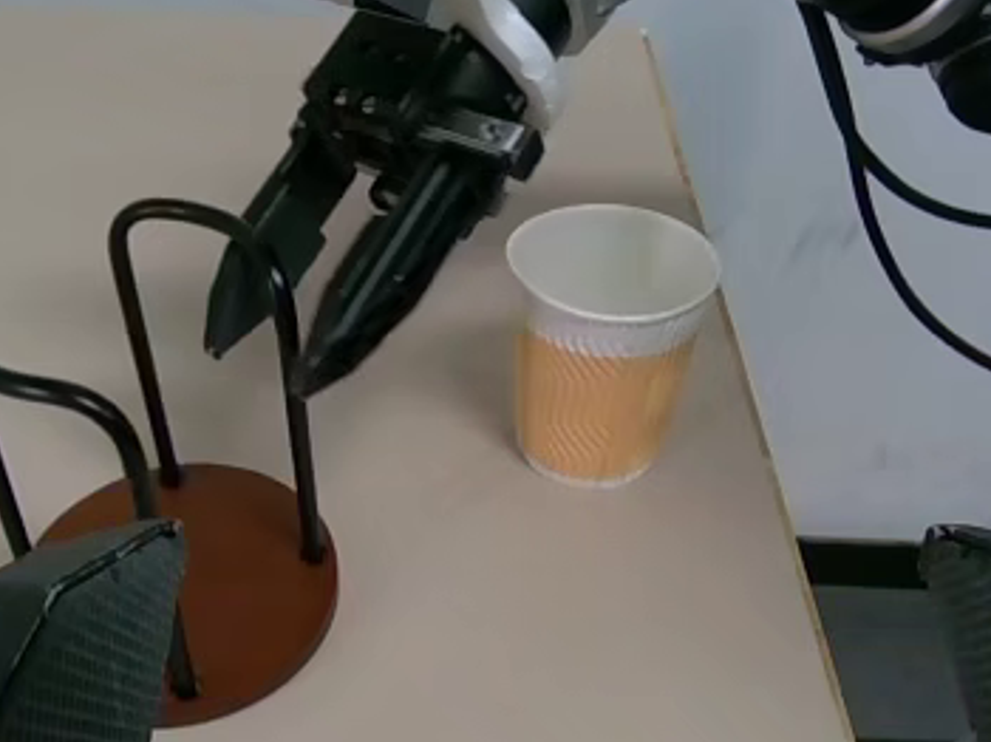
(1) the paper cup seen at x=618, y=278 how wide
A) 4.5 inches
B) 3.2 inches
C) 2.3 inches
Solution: C
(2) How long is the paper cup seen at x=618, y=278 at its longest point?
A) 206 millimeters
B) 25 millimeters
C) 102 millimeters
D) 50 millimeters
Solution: C
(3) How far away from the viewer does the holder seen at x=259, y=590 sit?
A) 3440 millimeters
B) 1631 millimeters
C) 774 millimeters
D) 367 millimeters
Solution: D
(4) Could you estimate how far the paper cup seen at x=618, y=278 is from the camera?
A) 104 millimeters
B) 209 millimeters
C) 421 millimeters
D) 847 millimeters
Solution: C
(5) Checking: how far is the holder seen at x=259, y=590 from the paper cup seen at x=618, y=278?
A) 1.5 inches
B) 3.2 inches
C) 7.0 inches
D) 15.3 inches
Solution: C
